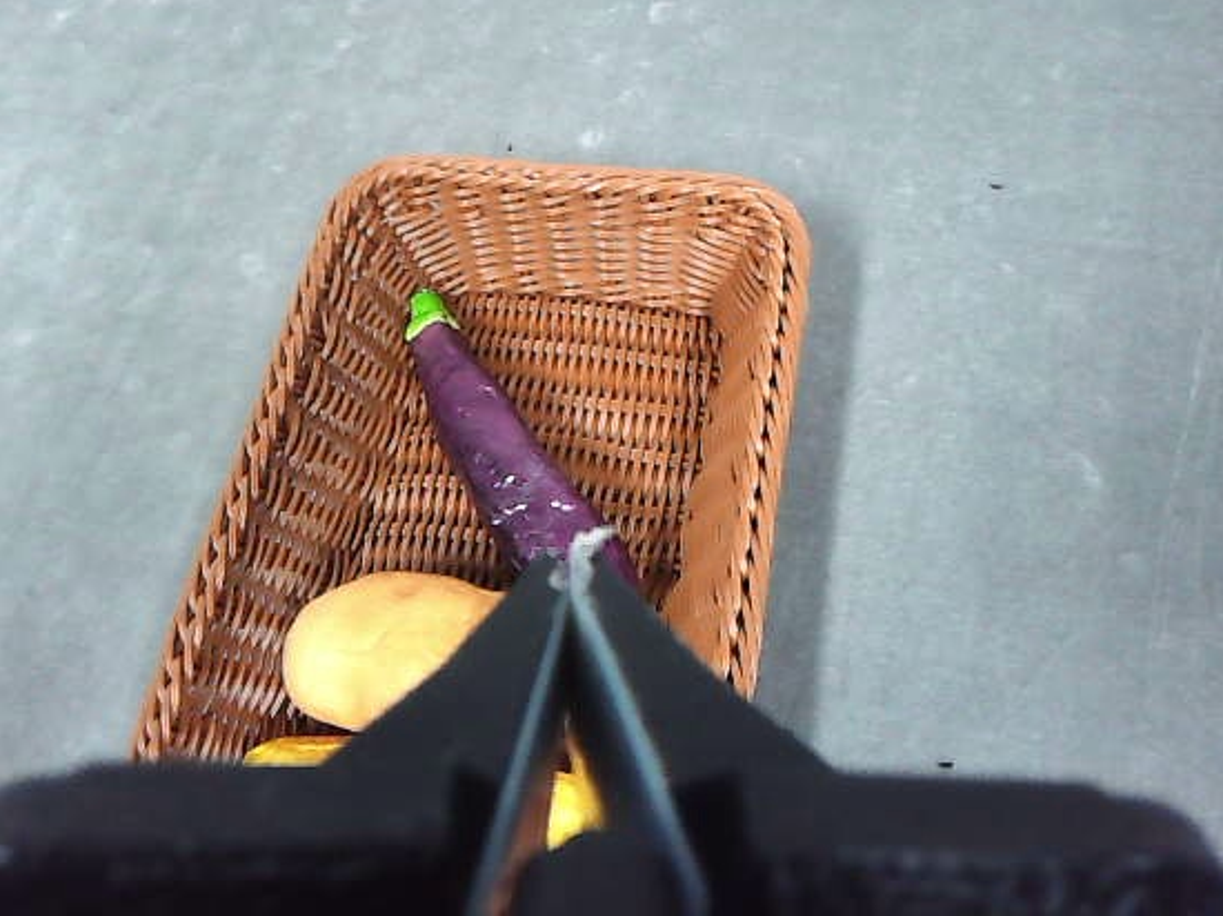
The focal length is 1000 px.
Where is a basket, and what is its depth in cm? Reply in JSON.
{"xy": [763, 407], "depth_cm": 35.0}
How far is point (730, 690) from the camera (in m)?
0.093
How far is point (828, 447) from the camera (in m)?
0.402
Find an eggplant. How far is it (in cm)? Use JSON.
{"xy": [494, 445], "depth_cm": 36.4}
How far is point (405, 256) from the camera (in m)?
0.423
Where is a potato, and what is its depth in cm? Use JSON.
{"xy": [390, 645], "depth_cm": 31.4}
